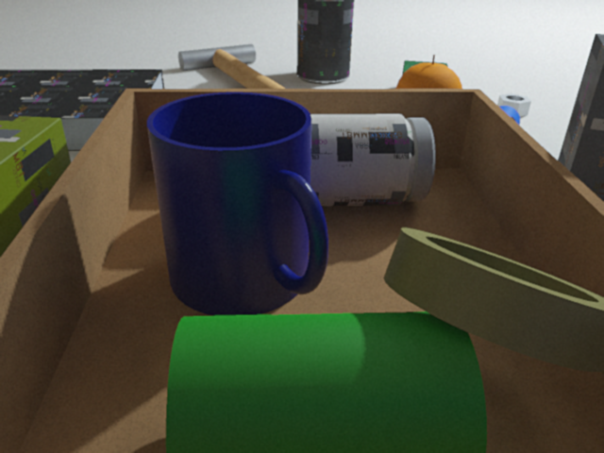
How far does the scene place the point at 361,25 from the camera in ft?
3.42

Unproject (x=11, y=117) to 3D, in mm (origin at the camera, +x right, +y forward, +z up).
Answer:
(-216, 396, 81)

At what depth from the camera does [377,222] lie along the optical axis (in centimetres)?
40.6

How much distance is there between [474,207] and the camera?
0.43 metres

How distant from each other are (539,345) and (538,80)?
653 mm

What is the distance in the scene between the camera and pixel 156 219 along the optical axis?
404 millimetres

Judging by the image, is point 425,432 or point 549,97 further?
point 549,97

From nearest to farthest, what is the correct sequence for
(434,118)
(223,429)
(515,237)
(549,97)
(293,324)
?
(223,429)
(293,324)
(515,237)
(434,118)
(549,97)

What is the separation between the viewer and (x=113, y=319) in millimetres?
309

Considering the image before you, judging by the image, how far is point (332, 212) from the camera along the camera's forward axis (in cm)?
41.7

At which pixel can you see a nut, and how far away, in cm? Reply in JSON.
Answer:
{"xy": [515, 103], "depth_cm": 60.9}

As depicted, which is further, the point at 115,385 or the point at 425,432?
the point at 115,385

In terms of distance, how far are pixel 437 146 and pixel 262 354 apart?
336mm

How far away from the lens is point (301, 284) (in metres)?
0.28

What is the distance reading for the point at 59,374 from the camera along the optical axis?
0.896ft

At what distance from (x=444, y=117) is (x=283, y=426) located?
350mm

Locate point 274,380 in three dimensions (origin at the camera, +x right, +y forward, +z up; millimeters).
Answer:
(-10, 186, -54)

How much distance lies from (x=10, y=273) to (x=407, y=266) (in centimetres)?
16.9
